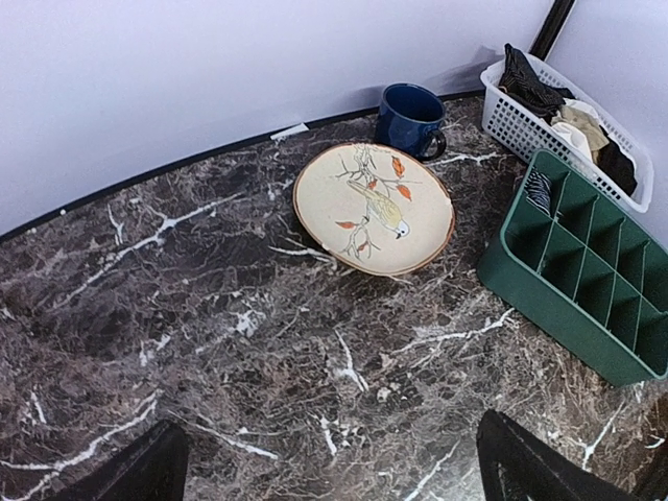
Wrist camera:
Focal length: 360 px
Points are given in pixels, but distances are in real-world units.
- Now find how far pixel (142,336) is from pixel (510,264).
- ~402 millimeters.
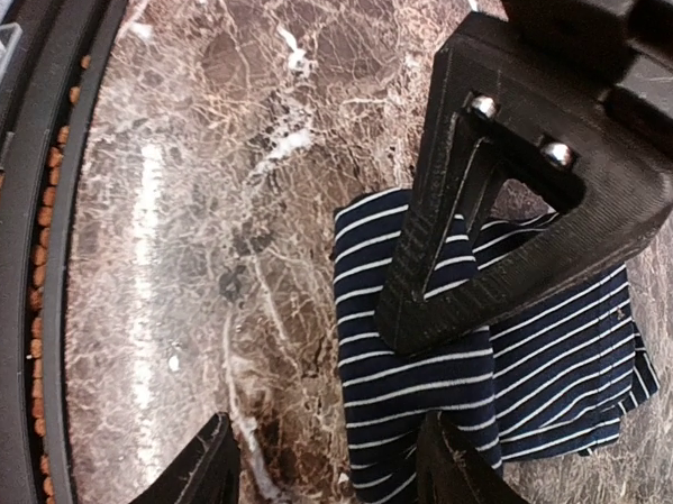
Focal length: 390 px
- Now find how far pixel (537,80) is from pixel (547,119).
- ~9 millimeters.
